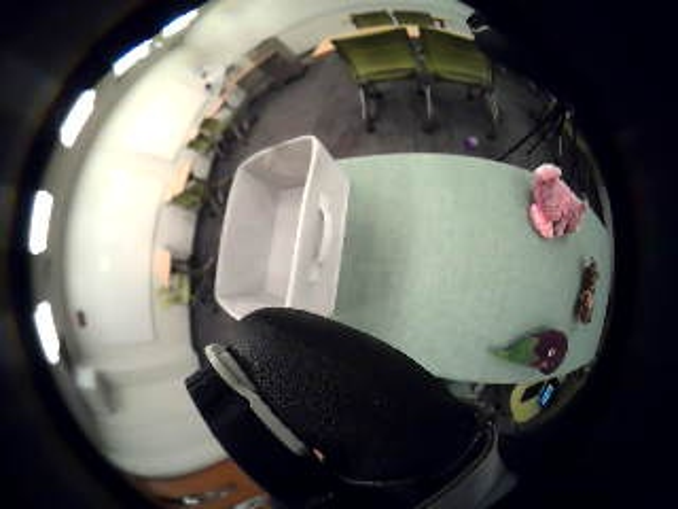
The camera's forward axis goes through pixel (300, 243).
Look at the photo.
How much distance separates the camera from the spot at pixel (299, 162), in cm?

I'd say 33.7cm.

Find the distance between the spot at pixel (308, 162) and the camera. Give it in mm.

335mm.

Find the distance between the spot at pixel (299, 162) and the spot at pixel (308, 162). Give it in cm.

About 1.9cm.

